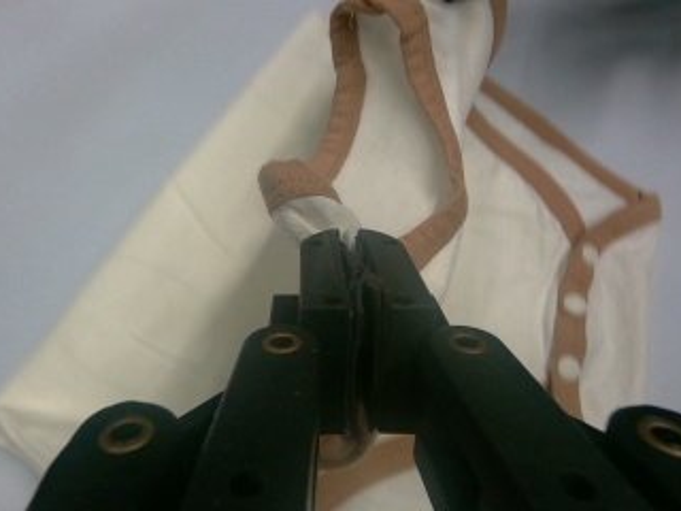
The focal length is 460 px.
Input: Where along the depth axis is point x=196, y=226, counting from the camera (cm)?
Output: 21.5 cm
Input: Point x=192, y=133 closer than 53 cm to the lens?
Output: Yes
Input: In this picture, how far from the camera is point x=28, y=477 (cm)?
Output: 15.6 cm
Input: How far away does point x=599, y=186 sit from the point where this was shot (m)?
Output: 0.236 m
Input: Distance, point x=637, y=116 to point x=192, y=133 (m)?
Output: 0.244 m
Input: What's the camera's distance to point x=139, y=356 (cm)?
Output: 18.0 cm
